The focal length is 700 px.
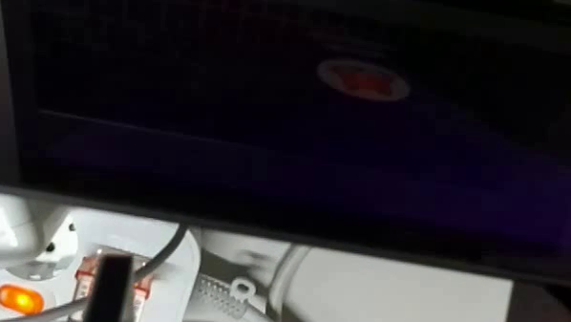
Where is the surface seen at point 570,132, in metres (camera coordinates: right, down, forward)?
(0.081, -0.008, 0.216)

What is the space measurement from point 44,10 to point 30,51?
0.110 feet

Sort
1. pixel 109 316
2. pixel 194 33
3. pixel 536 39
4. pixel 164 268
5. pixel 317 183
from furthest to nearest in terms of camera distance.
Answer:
pixel 164 268
pixel 536 39
pixel 194 33
pixel 317 183
pixel 109 316

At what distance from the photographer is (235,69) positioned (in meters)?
0.204

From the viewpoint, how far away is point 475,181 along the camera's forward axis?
17.6 cm

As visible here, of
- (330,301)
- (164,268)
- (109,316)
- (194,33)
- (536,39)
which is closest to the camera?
(109,316)

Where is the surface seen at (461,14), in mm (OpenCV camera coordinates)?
(72, -60, 308)

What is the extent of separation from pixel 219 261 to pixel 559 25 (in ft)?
0.625

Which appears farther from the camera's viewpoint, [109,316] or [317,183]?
[317,183]

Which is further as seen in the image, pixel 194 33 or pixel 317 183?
pixel 194 33

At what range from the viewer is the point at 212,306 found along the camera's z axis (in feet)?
1.189

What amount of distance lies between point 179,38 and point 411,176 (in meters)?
0.087

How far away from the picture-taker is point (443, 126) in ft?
0.658

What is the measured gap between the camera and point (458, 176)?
17.6cm

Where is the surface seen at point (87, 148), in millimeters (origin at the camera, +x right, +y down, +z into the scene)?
(-43, -3, 148)

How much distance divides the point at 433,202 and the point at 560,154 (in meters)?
0.058

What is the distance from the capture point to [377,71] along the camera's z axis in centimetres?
22.7

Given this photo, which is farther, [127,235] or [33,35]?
[127,235]

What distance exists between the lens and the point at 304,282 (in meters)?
0.371

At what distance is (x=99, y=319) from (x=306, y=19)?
16.3 cm

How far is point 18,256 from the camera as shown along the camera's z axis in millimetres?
230

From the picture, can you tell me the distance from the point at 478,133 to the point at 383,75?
3.8 centimetres

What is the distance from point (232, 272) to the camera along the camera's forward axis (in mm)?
363
